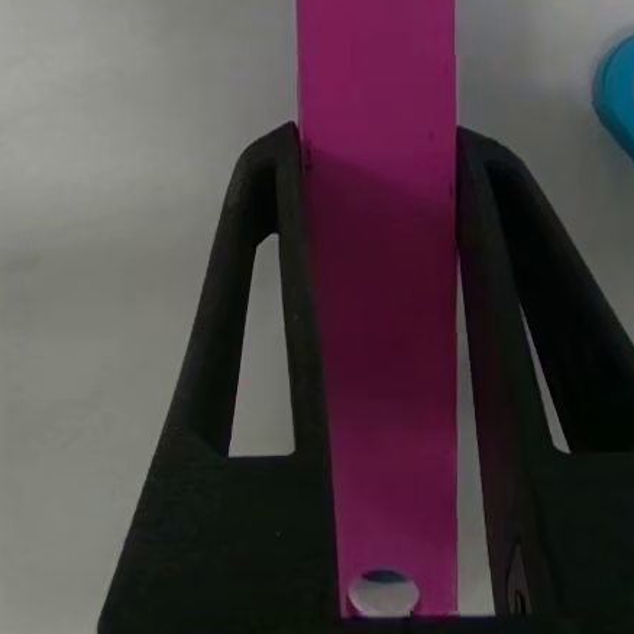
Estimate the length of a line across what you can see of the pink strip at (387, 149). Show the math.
Actual size ≈ 1.8 cm
Opposite edges: (305, 151), (455, 148)
Size in pixels = √((455 − 305)² + (151 − 148)²) = 150 px
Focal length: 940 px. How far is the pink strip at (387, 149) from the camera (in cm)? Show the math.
Distance from the camera = focal length × actual size ÷ size in pixels = 940 × 1.8 ÷ 150 = 11.3 cm
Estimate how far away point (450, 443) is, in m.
0.119
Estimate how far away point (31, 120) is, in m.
0.135
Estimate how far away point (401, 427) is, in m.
0.119
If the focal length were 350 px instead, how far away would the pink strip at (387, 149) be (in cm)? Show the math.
Distance from the camera = focal length × actual size ÷ size in pixels = 350 × 1.8 ÷ 150 = 4.2 cm
